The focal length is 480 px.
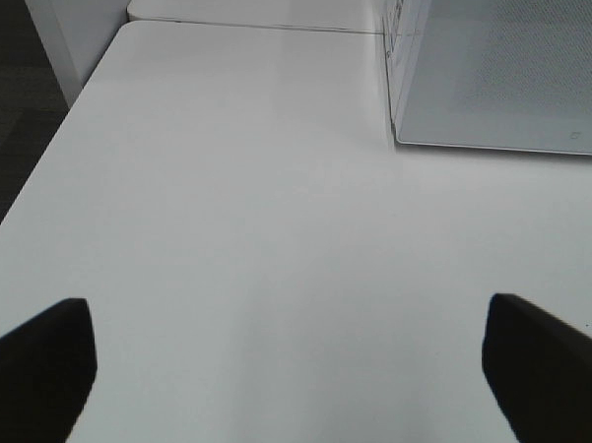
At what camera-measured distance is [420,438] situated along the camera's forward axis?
309 millimetres

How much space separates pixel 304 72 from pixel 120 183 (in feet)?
0.862

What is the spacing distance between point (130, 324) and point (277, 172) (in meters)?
0.193

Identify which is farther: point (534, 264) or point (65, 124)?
point (65, 124)

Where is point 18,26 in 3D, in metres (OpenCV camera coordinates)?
(-1.319, -0.929, 2.284)

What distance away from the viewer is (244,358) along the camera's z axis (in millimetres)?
339

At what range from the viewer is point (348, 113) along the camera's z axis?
0.530m

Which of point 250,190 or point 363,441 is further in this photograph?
point 250,190

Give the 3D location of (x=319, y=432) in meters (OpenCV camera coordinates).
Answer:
(0.015, 0.131, 0.309)

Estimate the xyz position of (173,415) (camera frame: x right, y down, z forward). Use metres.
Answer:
(-0.077, 0.123, 0.314)

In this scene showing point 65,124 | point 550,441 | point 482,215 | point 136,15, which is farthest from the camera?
point 136,15

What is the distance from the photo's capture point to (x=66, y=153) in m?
0.476

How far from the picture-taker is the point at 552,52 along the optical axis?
0.391m

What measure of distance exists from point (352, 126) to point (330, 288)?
208 millimetres

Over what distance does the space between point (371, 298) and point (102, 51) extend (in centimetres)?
47.3

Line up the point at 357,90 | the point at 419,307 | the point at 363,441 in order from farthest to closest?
the point at 357,90 > the point at 419,307 > the point at 363,441

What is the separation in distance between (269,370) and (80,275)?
0.551ft

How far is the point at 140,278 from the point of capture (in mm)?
381

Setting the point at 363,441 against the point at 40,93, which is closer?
the point at 363,441

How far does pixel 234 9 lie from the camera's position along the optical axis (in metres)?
0.689

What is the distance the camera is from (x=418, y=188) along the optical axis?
45.2 cm

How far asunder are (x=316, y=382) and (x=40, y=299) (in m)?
0.213

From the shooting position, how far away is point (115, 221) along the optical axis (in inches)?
16.50
